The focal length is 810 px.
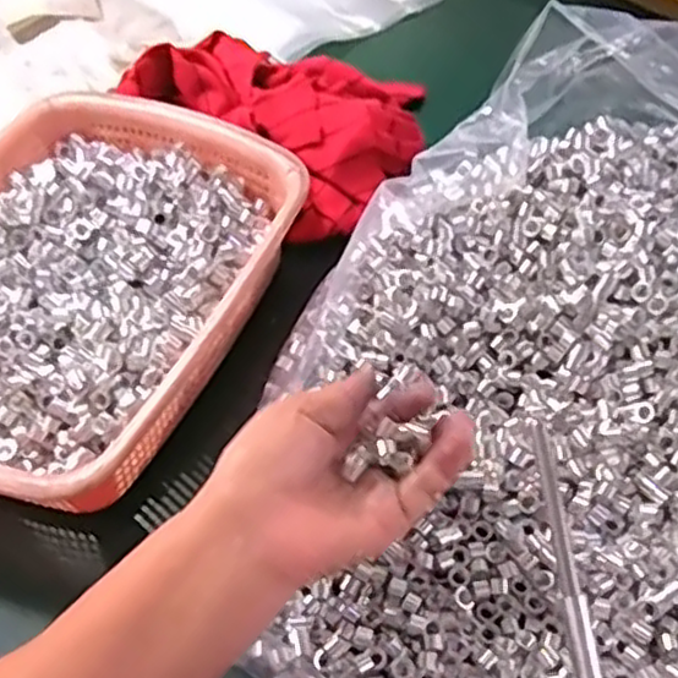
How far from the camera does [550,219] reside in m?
0.54

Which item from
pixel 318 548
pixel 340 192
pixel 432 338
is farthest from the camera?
pixel 340 192

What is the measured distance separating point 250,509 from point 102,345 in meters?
0.21

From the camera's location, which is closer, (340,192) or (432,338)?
(432,338)

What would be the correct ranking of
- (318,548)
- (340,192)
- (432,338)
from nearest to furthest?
(318,548)
(432,338)
(340,192)

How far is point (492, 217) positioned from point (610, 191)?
0.07 m

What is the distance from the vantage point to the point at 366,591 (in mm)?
422

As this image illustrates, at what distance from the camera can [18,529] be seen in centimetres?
47.2

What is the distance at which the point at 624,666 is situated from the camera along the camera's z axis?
1.252ft

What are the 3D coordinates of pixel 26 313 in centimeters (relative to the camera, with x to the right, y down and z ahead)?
(-19.4, -1.3, 51.9)

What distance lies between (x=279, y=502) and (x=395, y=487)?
68mm

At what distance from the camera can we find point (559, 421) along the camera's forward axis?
0.48 m

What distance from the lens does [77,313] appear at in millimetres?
524

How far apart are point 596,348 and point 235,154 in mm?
275

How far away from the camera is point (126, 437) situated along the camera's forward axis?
0.42 m

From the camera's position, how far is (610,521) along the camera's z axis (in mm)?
438

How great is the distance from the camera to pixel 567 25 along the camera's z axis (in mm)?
489

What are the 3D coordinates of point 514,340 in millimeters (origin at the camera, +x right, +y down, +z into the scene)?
(112, 3, 517)

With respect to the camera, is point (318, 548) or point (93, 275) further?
point (93, 275)

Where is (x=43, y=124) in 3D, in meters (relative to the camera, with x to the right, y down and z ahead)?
(-0.203, -0.144, 0.595)

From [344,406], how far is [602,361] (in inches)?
7.28

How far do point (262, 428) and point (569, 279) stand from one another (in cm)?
24.1
